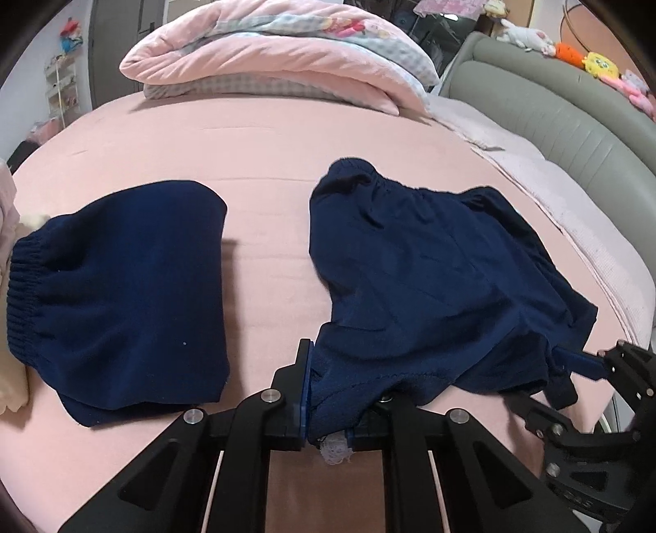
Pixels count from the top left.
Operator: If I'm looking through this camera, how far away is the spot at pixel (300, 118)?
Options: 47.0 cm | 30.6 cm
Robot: 47.0 cm
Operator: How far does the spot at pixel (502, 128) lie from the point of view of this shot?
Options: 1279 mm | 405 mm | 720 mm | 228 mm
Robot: 720 mm
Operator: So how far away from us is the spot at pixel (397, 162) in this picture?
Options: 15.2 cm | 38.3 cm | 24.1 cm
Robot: 38.3 cm
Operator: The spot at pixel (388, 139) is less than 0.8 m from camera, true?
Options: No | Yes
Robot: Yes
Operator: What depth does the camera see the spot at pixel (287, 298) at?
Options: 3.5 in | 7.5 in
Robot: 7.5 in
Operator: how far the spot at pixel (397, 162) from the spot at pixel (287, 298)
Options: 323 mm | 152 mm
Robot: 323 mm
